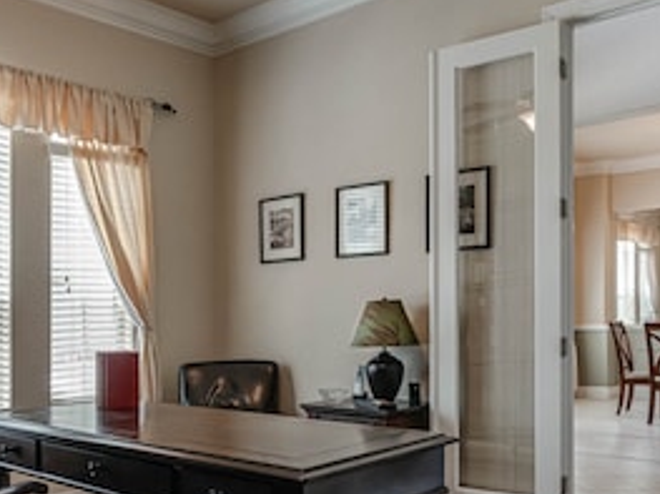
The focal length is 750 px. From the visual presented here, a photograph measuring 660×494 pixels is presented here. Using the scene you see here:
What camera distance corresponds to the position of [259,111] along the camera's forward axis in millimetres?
4932

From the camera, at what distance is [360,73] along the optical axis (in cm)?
445

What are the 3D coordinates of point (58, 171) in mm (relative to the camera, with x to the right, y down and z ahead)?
(-1534, -413, 4222)

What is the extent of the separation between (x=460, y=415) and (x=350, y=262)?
1118 millimetres

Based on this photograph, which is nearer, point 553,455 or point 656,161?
point 553,455

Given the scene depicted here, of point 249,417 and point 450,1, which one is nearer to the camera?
point 249,417

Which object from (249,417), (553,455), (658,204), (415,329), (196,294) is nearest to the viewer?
(249,417)

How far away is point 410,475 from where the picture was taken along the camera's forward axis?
186cm

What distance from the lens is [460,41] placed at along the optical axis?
4.06 meters

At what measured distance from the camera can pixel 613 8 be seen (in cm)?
359

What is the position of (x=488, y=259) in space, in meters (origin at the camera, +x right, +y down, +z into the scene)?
(0.78, 0.08, 3.87)

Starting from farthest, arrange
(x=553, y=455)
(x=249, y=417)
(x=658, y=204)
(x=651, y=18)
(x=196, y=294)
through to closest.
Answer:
1. (x=658, y=204)
2. (x=651, y=18)
3. (x=196, y=294)
4. (x=553, y=455)
5. (x=249, y=417)

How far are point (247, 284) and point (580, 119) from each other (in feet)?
15.3

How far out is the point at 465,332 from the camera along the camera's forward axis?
3.88 meters

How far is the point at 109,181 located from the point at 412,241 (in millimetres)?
1774

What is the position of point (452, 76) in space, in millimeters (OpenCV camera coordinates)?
(600, -832, 3971)

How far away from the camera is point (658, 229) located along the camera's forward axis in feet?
34.8

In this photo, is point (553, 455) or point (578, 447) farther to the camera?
point (578, 447)

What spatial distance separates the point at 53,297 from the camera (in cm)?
413

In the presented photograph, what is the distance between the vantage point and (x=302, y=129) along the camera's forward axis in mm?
4694

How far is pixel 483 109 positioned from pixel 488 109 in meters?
0.03

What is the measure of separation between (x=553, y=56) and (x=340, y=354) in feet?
6.28

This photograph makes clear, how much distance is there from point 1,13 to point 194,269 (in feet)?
6.03
